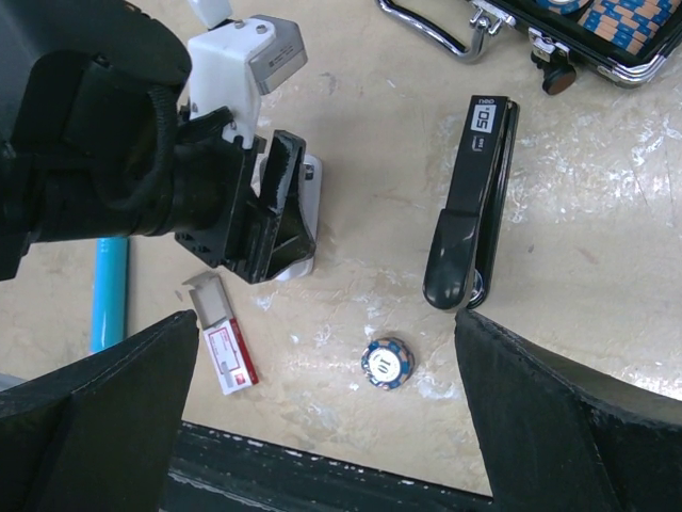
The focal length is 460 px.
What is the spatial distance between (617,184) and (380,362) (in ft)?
0.690

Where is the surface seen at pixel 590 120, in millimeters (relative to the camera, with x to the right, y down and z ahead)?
(165, -90, 310)

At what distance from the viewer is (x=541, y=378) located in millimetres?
91

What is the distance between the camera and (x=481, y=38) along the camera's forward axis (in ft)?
1.027

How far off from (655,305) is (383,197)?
0.665 feet

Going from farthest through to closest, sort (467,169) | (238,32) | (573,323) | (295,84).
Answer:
(295,84) > (573,323) > (467,169) > (238,32)

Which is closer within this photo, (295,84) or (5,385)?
(295,84)

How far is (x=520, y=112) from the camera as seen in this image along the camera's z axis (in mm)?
329

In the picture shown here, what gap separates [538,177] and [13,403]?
0.328 metres

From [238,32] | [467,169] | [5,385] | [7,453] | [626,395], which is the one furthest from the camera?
[5,385]

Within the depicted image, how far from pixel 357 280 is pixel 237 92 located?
19.1cm

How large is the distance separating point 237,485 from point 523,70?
1.507 ft

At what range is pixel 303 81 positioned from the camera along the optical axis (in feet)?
1.332

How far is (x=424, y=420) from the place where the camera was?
1.244 ft

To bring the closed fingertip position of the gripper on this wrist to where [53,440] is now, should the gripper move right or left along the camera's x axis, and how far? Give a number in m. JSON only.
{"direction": "left", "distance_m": 0.038}

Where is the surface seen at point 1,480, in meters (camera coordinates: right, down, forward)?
(-0.045, 0.030, 0.059)

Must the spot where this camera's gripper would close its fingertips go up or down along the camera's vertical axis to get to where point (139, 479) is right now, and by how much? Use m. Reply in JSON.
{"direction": "down", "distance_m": 0.022}

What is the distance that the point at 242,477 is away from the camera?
46.9 cm

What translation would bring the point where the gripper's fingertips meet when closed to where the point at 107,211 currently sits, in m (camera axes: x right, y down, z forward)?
(-0.111, -0.050, 0.080)

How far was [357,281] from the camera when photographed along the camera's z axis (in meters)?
0.397

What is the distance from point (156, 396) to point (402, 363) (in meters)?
0.277

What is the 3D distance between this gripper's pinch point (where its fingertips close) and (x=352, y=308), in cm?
25.5

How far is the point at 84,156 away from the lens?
19.8 cm

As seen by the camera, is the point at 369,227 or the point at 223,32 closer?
the point at 223,32

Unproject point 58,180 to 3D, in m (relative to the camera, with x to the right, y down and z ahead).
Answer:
(-0.126, -0.034, 0.202)

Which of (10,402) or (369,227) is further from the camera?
(369,227)

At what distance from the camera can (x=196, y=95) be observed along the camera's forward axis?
274 millimetres
